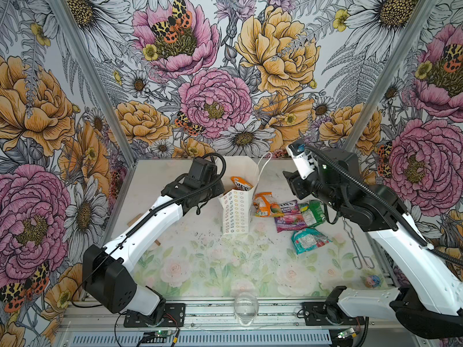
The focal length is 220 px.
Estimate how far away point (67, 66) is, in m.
0.776
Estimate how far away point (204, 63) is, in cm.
88.7
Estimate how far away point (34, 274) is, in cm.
64.2
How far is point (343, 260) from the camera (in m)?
0.884
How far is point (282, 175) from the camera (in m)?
1.177
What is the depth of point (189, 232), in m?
0.954
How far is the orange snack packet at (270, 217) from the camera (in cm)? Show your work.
Edges: (257, 218), (283, 216)
Actual size ≈ 12.1 cm
Size in pixels = √((283 - 257)² + (218 - 216)²) = 26 px
Distance from the camera = focal length × actual size / size in pixels = 220 × 12.1 / 26 = 102.4 cm
